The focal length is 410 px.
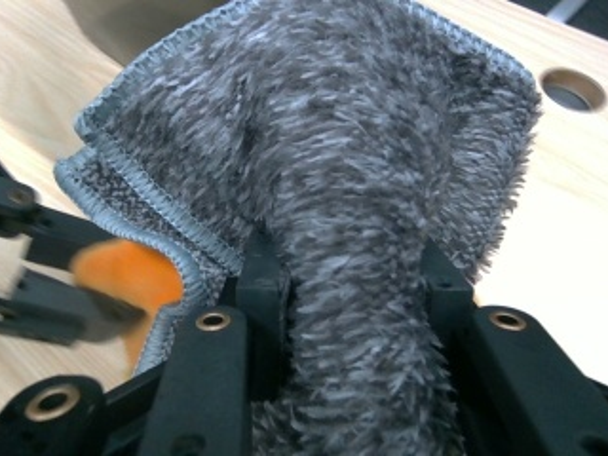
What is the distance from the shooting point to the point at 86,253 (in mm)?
113

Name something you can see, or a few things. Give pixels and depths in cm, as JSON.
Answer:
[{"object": "grey cloth", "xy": [325, 133], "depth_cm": 8.6}]

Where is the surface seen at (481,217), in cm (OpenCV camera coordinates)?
(4.8, -0.3, 11.3)

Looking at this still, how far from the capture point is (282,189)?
0.085 meters

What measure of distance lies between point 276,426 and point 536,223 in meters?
0.237

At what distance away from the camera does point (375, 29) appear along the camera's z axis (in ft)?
0.313

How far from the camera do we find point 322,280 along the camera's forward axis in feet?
0.250

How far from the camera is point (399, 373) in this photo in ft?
0.227

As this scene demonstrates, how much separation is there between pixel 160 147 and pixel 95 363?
14.7 cm

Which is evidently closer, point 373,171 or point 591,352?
point 373,171

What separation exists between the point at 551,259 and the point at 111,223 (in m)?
0.238

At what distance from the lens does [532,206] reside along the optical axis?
260 mm

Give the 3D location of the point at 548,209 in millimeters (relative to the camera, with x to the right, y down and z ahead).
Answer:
(154, -11, 260)

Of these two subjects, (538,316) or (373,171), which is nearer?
(373,171)

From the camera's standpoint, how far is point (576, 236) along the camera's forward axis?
25.0 centimetres

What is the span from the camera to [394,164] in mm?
85

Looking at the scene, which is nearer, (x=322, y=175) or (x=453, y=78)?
(x=322, y=175)

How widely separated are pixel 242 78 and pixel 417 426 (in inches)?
3.13
